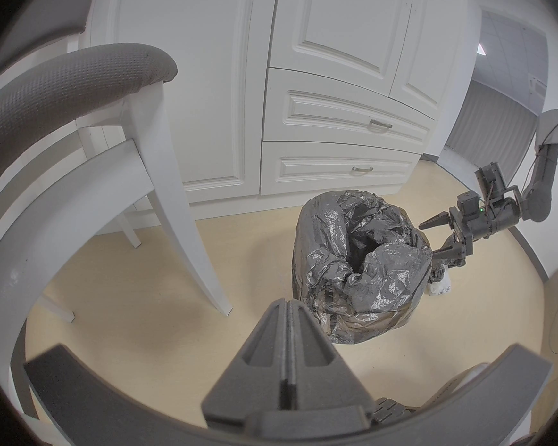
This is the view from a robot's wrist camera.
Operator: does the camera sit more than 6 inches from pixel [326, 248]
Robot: Yes.
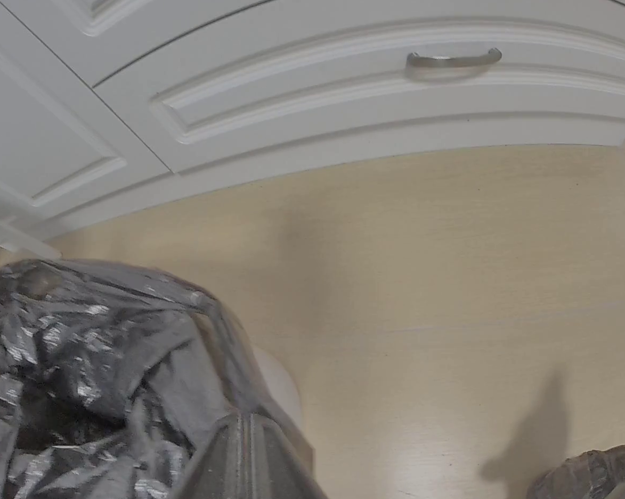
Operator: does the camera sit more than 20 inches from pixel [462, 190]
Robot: No.
